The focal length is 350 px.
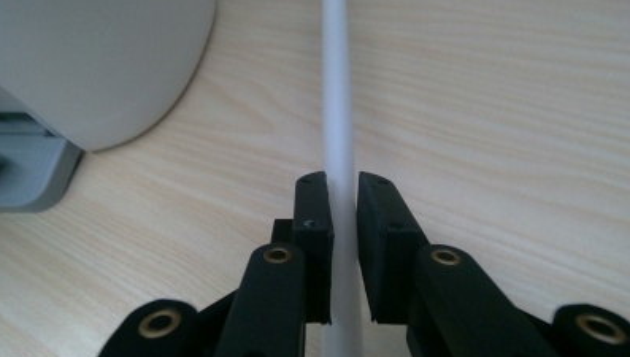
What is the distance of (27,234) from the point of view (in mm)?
163

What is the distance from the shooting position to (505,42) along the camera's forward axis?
205 mm

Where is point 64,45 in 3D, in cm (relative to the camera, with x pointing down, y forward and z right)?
(-5.4, 13.5, -10.1)

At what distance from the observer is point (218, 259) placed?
150 mm

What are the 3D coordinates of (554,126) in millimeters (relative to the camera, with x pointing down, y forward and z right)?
(-26, 172, 119)

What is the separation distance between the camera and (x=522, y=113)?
0.18 meters

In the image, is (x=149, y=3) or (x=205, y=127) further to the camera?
(x=205, y=127)

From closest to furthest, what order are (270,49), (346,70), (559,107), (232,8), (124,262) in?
(346,70) → (124,262) → (559,107) → (270,49) → (232,8)

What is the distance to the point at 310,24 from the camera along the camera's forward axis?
226 millimetres

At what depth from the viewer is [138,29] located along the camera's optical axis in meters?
0.16

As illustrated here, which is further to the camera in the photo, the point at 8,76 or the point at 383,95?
the point at 383,95

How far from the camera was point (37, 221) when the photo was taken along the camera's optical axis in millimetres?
166

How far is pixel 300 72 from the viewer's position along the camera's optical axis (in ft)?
0.67

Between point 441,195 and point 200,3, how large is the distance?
0.598 ft

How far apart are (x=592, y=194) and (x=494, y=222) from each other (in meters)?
0.05

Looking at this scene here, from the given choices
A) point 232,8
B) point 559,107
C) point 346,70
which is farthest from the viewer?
point 232,8

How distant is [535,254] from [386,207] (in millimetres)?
99

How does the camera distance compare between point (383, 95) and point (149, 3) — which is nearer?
point (149, 3)

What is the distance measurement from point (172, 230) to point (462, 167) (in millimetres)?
139

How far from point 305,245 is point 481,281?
0.03 metres

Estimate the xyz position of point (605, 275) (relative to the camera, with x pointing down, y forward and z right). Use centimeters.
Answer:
(3.7, 13.6, 11.2)

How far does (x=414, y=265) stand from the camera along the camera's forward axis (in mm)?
68

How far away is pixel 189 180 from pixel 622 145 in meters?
0.21
